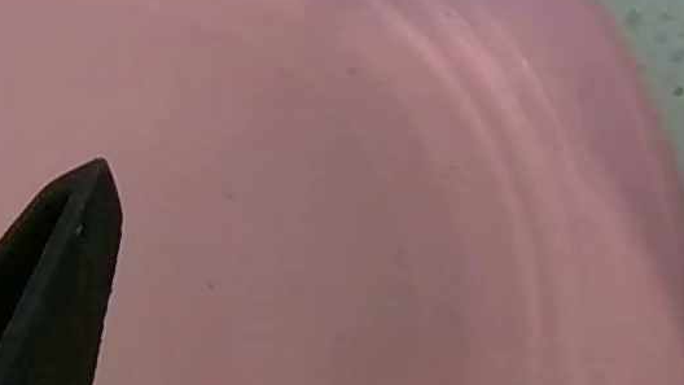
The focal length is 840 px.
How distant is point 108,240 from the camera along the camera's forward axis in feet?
0.362

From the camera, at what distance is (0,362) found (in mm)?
79

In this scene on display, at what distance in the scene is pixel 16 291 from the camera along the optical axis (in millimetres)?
93

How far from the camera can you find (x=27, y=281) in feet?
0.310

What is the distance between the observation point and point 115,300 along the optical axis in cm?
15.2

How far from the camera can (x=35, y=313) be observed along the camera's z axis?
0.282 feet

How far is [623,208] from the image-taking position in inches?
5.35
